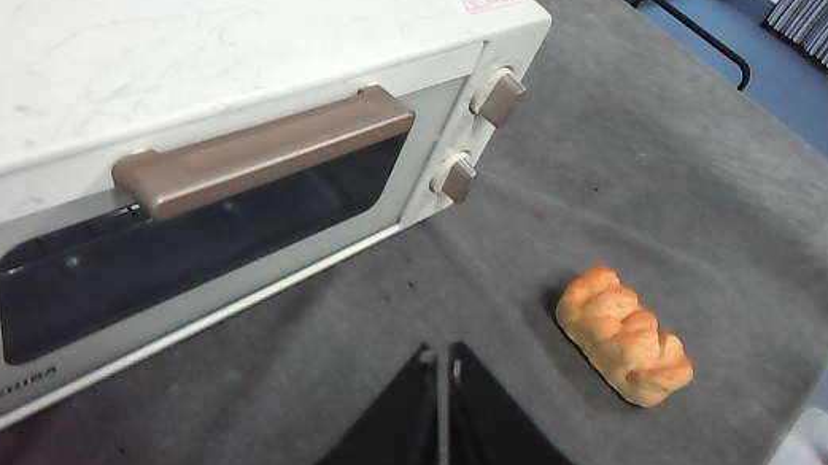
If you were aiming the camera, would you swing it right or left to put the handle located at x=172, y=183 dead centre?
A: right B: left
B
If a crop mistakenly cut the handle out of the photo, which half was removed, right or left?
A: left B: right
A
